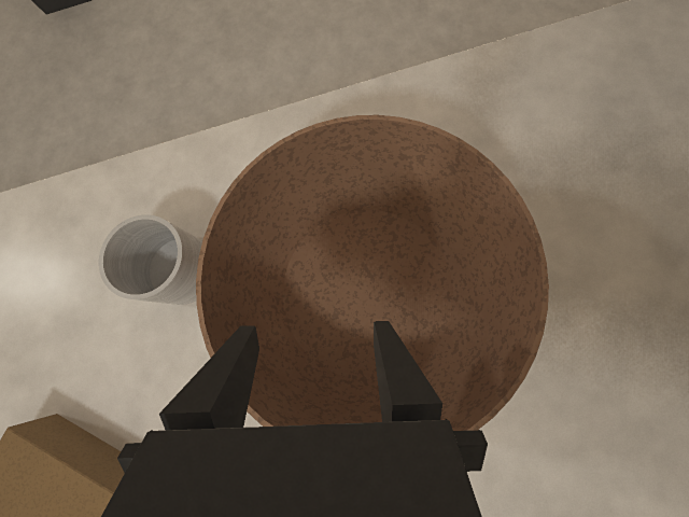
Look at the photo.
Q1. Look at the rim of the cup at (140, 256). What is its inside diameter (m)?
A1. approximately 0.060 m

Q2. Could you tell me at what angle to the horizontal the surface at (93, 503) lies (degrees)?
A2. approximately 0 deg

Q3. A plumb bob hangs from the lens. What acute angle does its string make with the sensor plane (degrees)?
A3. approximately 78 deg

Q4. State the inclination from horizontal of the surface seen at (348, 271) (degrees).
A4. approximately 0 deg

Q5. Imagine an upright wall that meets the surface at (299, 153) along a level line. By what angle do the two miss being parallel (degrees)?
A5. approximately 3 deg

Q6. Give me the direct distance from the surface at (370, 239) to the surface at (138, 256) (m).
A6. approximately 0.210 m

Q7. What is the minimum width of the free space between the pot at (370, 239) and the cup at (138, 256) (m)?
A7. approximately 0.040 m

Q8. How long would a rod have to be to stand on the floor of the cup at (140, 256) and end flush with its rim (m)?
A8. approximately 0.058 m

